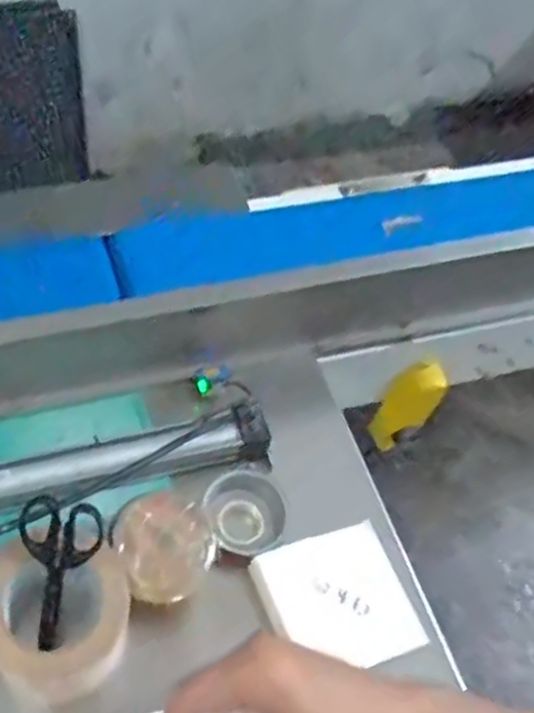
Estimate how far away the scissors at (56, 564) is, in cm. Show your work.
Edge pixels: (30, 500), (55, 647)
True size parallel to the image plane ~ 12.0 cm
Size in the image = sqrt((55 - 30)**2 + (647 - 500)**2) = 149 px
Focal length ~ 720 px
Distance = focal length * true size / size in the image = 720 * 12.0 / 149 = 58.0 cm
